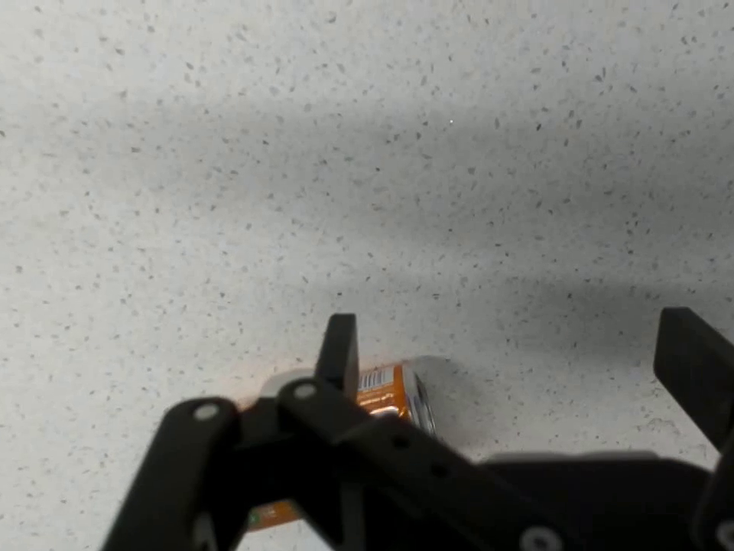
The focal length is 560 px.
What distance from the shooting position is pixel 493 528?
71 millimetres

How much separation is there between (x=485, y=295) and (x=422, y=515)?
193 millimetres

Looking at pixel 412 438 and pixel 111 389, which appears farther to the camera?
pixel 111 389

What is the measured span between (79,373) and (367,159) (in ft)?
0.581

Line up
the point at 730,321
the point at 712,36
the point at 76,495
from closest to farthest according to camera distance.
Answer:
the point at 712,36
the point at 730,321
the point at 76,495

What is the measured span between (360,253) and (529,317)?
89 millimetres

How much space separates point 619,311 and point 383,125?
147 mm

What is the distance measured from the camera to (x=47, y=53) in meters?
0.219

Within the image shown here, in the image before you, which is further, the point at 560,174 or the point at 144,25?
the point at 560,174

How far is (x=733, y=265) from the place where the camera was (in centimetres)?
25.7

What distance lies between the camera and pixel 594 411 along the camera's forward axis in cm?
29.5

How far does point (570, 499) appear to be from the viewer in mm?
85

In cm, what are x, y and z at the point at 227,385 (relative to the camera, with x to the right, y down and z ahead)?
(-7.0, 5.5, 28.7)

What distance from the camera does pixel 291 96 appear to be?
0.224 m

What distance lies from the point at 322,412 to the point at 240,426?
0.018 m

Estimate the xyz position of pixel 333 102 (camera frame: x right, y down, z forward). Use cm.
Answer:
(-1.3, -7.0, 22.5)

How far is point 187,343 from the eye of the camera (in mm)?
276

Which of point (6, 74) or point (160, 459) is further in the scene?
point (6, 74)

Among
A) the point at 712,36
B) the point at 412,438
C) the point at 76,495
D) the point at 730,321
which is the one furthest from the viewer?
the point at 76,495

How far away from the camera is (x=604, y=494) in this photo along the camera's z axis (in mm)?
85

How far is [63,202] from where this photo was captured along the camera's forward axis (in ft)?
0.804

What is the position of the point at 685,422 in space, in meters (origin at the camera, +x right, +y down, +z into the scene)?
(0.176, 0.081, 0.299)

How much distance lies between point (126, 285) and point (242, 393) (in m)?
0.077
